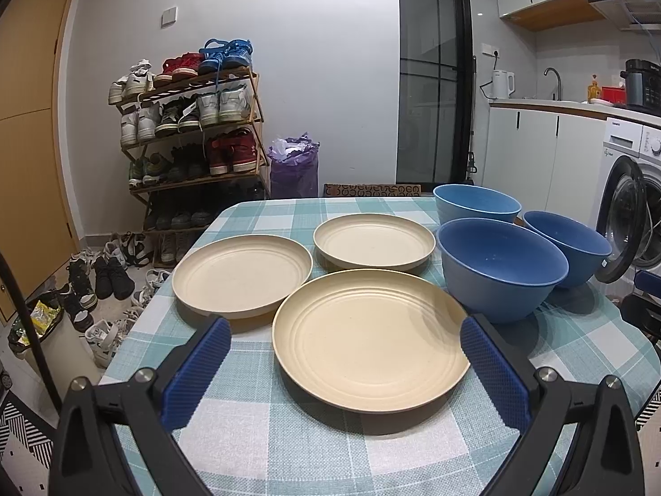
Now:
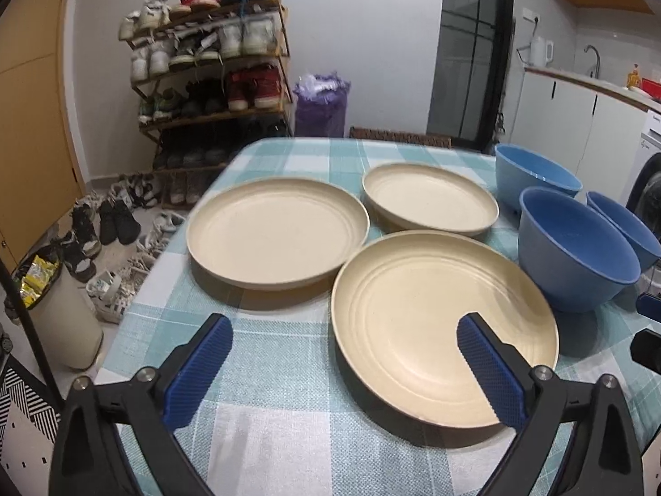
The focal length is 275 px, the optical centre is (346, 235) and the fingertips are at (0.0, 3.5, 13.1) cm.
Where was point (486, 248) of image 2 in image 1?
[416, 278]
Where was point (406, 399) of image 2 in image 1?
[331, 395]
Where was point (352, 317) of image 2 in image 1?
[292, 337]
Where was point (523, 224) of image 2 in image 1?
[441, 253]
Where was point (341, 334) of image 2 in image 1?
[279, 346]
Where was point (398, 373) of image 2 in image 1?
[327, 377]
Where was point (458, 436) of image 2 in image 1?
[376, 422]
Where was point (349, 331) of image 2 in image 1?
[288, 347]
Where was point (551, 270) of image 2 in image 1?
[468, 289]
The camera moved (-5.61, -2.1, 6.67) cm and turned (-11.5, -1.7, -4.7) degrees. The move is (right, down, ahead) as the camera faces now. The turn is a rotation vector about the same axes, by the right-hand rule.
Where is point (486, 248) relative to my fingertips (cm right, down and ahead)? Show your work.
Same point in image 1: (416, 278)
Lens distortion: too large to triangulate
Estimated depth ≈ 25.9 cm
Right of the camera ≈ 14.6 cm
Down from the camera ≈ 1.3 cm
Offset = (right, down, depth) − fingertips = (14.6, 1.3, 25.9) − (0.0, 3.5, 13.1) = (14.6, -2.2, 12.8) cm
Between the fingers? no
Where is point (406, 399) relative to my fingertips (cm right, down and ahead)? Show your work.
Same point in image 1: (331, 395)
Lens distortion: too large to triangulate
Estimated depth ≈ 14.8 cm
Right of the camera ≈ 3.8 cm
Down from the camera ≈ 10.3 cm
Offset = (right, down, depth) − fingertips = (3.8, 10.3, 14.8) − (0.0, 3.5, 13.1) = (3.8, 6.8, 1.7) cm
Between the fingers? no
